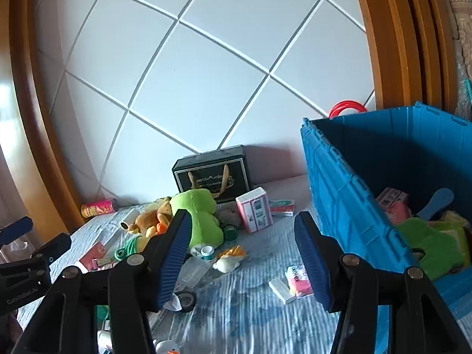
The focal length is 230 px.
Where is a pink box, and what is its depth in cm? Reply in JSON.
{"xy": [254, 209], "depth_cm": 67.0}
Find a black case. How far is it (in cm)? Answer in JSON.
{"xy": [212, 177], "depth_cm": 85.5}
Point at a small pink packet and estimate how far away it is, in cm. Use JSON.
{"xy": [298, 277], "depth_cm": 44.4}
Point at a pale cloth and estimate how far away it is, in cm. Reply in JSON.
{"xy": [252, 322], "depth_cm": 39.7}
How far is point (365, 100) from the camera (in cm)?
89.1
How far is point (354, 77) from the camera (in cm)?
85.8
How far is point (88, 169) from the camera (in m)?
0.979
